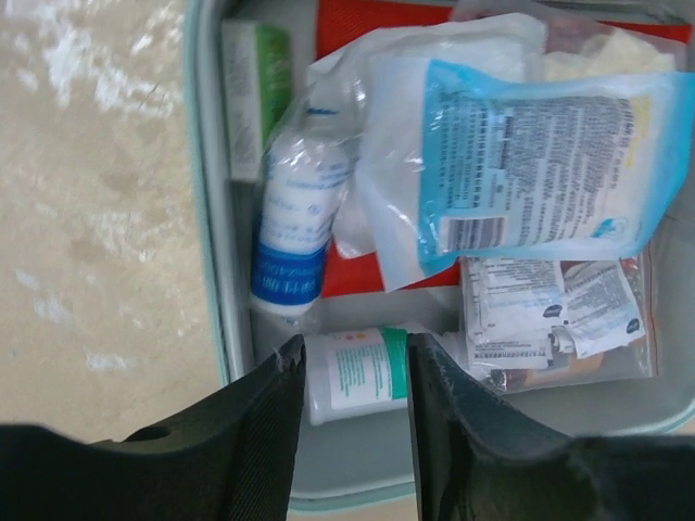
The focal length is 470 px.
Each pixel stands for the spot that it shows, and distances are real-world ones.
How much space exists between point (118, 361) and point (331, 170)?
0.158m

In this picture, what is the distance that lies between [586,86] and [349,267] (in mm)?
134

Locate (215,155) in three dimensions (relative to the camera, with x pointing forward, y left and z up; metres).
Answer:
(0.146, 0.040, 0.032)

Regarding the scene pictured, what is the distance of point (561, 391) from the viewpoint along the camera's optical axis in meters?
0.260

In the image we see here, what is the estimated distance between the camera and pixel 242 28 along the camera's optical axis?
166mm

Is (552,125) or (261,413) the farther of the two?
(552,125)

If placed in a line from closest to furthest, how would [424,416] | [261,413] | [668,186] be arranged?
[261,413], [424,416], [668,186]

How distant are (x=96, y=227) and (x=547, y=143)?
0.207 meters

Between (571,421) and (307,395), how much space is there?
0.143 m

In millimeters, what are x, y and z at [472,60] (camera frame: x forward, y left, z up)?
(183, -50, 80)

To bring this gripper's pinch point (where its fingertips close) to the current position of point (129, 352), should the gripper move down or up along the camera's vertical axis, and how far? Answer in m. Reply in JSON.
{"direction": "down", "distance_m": 0.022}

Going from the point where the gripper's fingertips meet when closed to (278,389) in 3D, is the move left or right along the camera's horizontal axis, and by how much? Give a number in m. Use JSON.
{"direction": "left", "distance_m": 0.021}

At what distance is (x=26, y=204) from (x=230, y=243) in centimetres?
11.8

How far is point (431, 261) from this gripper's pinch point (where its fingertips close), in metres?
0.068

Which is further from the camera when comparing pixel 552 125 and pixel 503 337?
pixel 503 337

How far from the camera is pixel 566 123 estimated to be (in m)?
0.190

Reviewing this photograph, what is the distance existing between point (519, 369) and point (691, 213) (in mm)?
128

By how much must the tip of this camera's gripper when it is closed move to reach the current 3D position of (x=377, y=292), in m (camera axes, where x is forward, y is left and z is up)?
(0.104, -0.011, 0.009)

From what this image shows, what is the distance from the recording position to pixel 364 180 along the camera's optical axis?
0.612ft

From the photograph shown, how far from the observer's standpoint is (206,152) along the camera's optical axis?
0.145 metres

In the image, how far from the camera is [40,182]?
21.5cm

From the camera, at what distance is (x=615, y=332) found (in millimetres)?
239

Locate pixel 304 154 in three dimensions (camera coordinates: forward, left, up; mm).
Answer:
(186, 16, 42)

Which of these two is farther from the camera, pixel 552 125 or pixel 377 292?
pixel 377 292

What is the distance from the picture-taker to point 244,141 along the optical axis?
180mm

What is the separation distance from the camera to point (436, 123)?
0.181 meters

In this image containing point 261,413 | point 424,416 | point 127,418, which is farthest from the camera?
point 127,418
